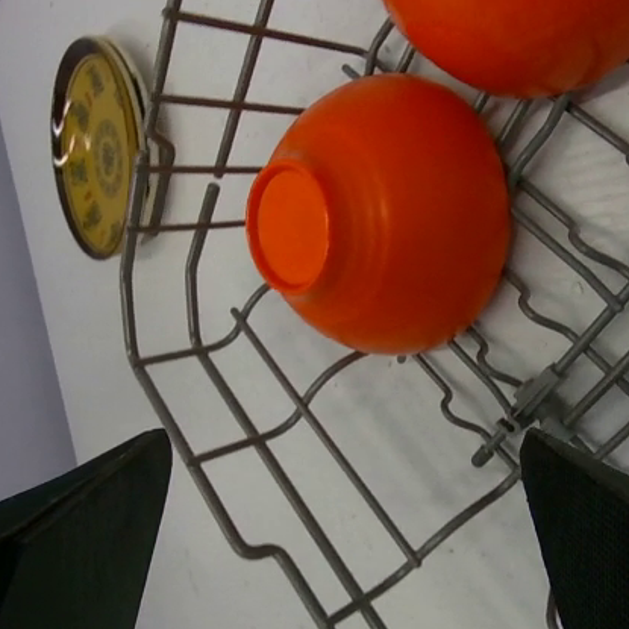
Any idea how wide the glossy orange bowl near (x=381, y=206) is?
9.3 centimetres
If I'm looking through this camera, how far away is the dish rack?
22.3 centimetres
